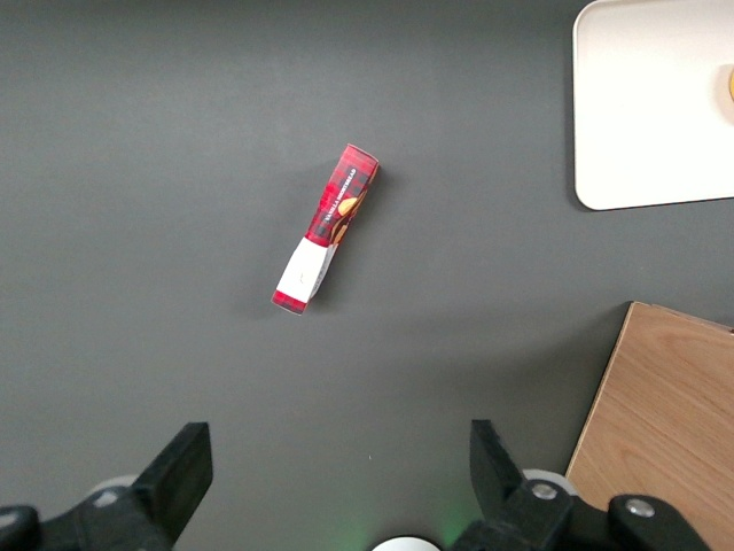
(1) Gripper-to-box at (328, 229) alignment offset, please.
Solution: left 3.4 centimetres; up 5.3 centimetres
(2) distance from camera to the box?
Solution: ~52.0 centimetres
